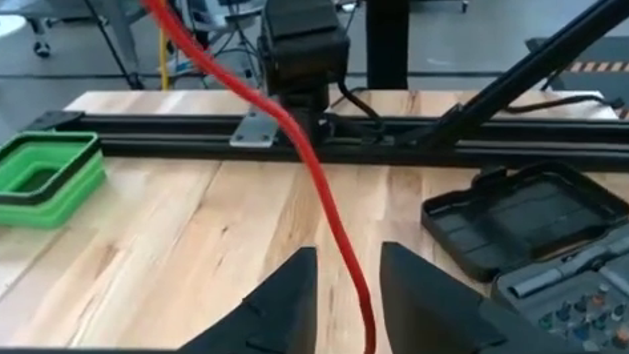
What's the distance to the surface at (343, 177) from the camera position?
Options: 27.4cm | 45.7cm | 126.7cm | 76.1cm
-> 45.7cm
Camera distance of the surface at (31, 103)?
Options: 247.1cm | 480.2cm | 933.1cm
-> 247.1cm
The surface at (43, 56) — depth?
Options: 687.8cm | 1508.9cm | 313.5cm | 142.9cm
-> 313.5cm
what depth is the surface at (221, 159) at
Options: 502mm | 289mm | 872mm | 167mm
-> 502mm
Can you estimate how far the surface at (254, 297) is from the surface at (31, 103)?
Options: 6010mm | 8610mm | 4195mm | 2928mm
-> 2928mm
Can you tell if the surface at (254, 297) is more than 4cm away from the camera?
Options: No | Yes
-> Yes
